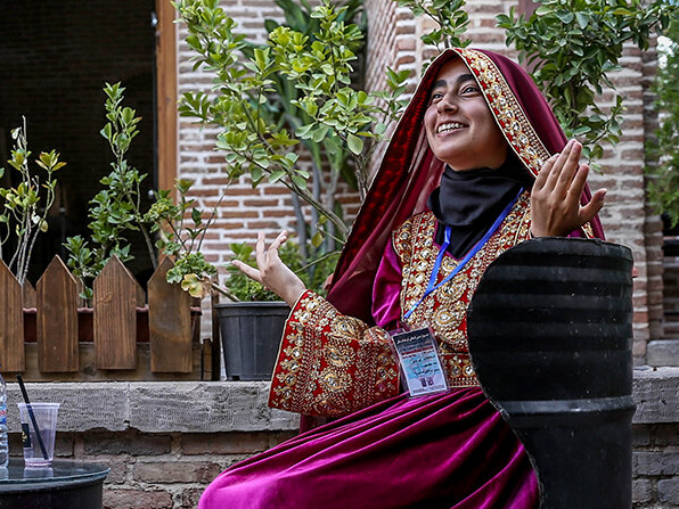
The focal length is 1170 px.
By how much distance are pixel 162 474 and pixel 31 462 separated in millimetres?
1039

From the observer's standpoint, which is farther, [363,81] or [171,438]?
[363,81]

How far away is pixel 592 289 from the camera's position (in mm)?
2379

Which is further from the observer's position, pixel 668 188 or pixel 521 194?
pixel 668 188

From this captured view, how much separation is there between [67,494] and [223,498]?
1.61ft

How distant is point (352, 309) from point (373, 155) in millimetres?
4521

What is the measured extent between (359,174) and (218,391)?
4.20m

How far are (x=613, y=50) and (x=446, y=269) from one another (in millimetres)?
2305

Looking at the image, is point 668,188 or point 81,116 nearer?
point 668,188

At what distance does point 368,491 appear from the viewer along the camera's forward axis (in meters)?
2.46

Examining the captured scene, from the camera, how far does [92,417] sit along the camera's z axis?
3.94 meters

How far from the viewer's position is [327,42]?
4.65 m

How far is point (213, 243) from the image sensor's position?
8615mm

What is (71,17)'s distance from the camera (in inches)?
588

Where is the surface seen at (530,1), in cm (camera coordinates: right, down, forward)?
(99, -133, 626)

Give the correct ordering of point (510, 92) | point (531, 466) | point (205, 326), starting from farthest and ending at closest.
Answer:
1. point (205, 326)
2. point (510, 92)
3. point (531, 466)

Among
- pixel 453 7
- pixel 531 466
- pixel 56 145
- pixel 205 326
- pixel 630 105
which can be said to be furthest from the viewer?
pixel 56 145

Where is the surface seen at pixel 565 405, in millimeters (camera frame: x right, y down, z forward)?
(425, 287, 2296)

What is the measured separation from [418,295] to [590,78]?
7.53ft

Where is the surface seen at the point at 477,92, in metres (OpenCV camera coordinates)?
(0.33, -0.39, 2.89)

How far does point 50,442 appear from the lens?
9.95 feet

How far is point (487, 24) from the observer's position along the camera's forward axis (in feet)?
21.2

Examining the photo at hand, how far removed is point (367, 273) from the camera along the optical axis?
3085mm
